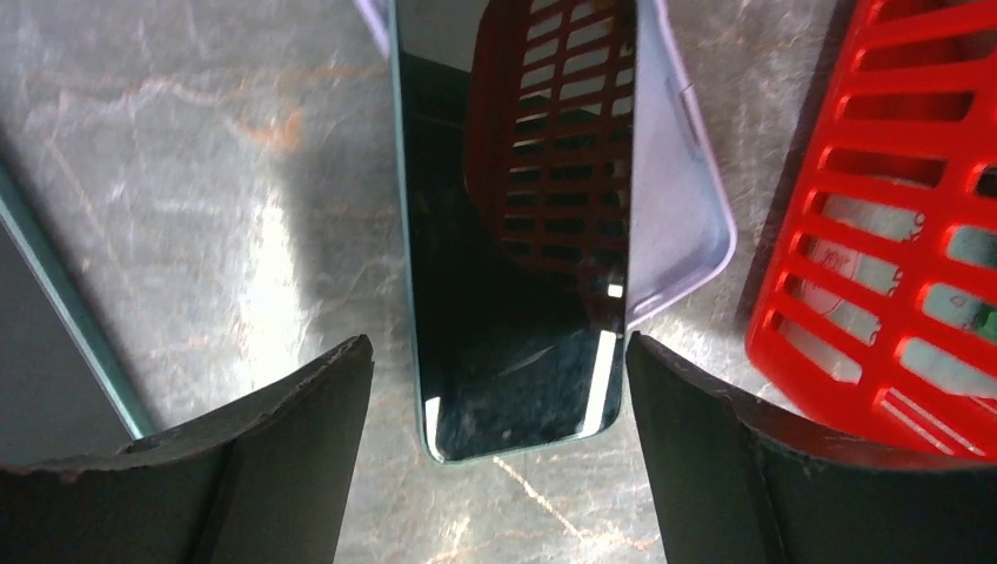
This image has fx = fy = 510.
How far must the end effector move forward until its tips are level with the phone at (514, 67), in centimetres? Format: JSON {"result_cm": 5.4}
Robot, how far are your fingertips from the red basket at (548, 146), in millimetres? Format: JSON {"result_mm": 60}
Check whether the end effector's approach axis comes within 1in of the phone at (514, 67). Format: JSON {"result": false}
